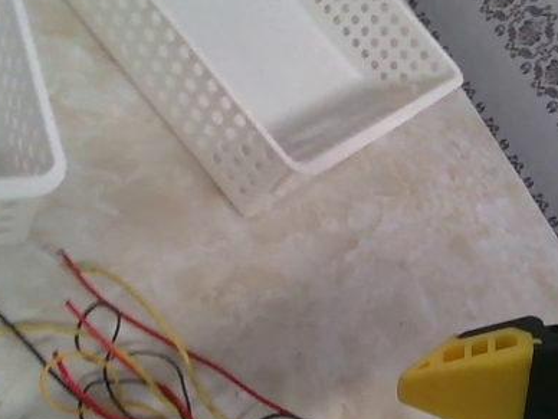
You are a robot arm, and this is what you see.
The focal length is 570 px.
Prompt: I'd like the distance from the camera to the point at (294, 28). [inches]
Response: Around 22.3 in.

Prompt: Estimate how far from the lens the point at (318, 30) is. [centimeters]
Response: Close to 58.5 cm.

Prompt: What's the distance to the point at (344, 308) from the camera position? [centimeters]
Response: 42.4 cm from the camera.

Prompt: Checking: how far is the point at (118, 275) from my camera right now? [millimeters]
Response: 355 mm from the camera.

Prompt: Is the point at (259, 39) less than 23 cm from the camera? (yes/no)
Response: No.

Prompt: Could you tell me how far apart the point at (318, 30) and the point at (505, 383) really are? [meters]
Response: 0.437 m

